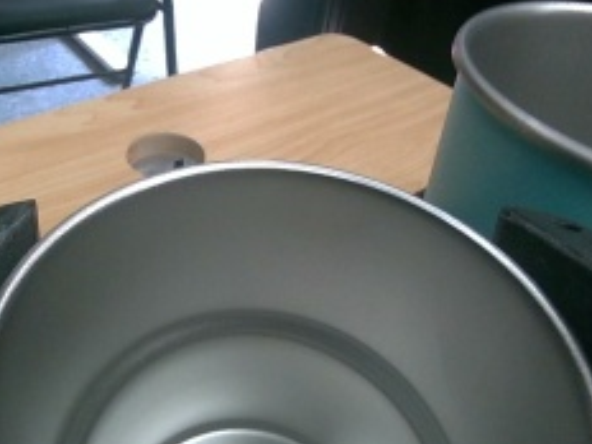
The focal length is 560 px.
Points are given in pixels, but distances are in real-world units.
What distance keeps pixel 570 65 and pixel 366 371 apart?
0.114 metres

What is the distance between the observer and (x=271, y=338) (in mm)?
102

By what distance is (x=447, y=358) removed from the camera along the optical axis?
9.1 cm

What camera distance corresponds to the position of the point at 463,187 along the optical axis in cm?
13.5

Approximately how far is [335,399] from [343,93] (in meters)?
0.366

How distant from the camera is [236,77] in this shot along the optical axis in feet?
1.422

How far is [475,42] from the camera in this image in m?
0.144

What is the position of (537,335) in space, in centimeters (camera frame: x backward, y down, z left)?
(-7.8, 1.5, -3.1)

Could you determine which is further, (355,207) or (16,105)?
(16,105)

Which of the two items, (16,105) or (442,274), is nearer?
(442,274)

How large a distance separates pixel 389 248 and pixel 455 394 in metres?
0.025

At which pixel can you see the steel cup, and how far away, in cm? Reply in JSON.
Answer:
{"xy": [284, 396], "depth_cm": 10.6}

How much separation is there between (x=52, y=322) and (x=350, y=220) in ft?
0.160

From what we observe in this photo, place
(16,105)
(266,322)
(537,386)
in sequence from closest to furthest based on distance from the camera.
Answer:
(537,386)
(266,322)
(16,105)

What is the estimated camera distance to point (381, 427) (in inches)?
3.97

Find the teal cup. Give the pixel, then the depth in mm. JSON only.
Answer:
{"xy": [590, 167], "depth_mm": 105}

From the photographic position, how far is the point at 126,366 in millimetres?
91

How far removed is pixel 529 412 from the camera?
7.9cm

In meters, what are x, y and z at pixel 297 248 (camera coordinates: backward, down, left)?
(-0.096, 0.005, 0.000)
